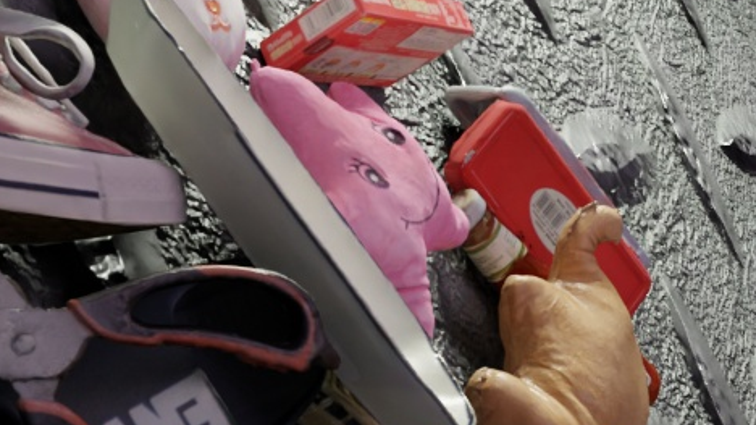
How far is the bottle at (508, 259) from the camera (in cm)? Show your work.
Endpoints: (462, 242), (661, 387)
Actual span ≈ 17.0 cm
Span in the image = sqrt((661 - 462)^2 + (387 - 242)^2) = 246 px
Focal length ≈ 1480 px
Distance from the camera = focal length * actual span / span in the image = 1480 * 17.0 / 246 = 102.3 cm
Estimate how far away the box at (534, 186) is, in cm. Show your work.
Endpoints: (448, 91), (634, 311)
Actual span ≈ 21.1 cm
Span in the image = sqrt((634 - 448)^2 + (311 - 91)^2) = 288 px
Distance from the camera = focal length * actual span / span in the image = 1480 * 21.1 / 288 = 108.4 cm
